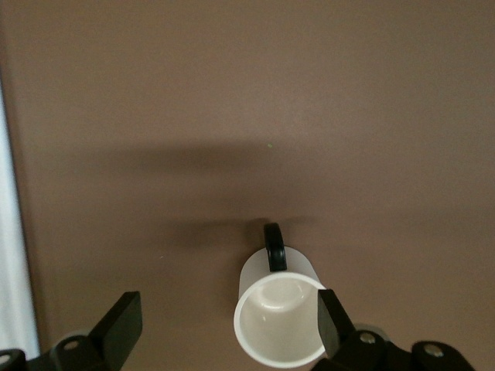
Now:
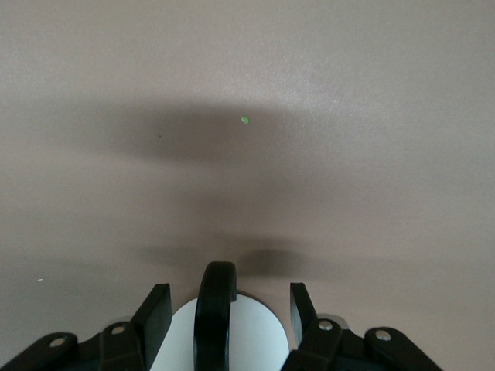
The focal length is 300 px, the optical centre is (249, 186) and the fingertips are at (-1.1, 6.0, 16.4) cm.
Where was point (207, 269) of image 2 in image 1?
[266, 227]
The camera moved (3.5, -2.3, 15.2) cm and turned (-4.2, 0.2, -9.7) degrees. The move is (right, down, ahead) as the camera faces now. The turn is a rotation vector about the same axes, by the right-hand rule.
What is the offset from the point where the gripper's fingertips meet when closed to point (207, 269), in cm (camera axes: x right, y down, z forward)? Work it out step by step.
In image 1: (266, 227)
Lens distortion: small
Without the rotation = (266, 227) rotated by (4.2, -0.2, 9.7) degrees = (260, 207)
Shift in y = 207 - 269 = -62 px
Pixels from centre = 207 - 186 = 21 px
Depth = (focal length * move down - pixels from centre * move ahead) / shift = (300 * (-2.3) - 21 * 15.2) / (-62) = (-690 - 319.2) / (-62) = -1009.2 / (-62) = 16.3 cm
Right of the camera = (x - centre x) * depth / focal length = (207 - 249) * 16.3 / 300 = -2.3 cm
Down from the camera = (y - centre y) * depth / focal length = (269 - 186) * 16.3 / 300 = 4.5 cm
Offset = (right, down, depth) - fingertips = (-2.3, 4.5, 16.3) - (-1.1, 6.0, 16.4) = (-1.2, -1.5, -0.1) cm
Is that point where the fingertips would close? maybe
